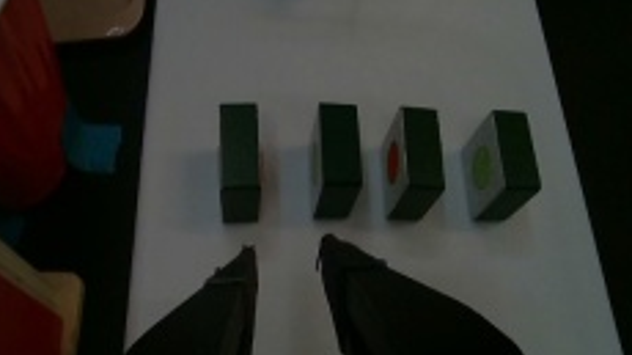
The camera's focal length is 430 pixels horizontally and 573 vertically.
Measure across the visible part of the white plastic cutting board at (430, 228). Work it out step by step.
Real size ~ 26.0 cm
Edges: (138, 228), (589, 228)
Size in pixels = 589 - 138 = 451 px
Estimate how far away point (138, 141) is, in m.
0.244
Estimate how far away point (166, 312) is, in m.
0.216
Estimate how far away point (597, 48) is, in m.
0.293
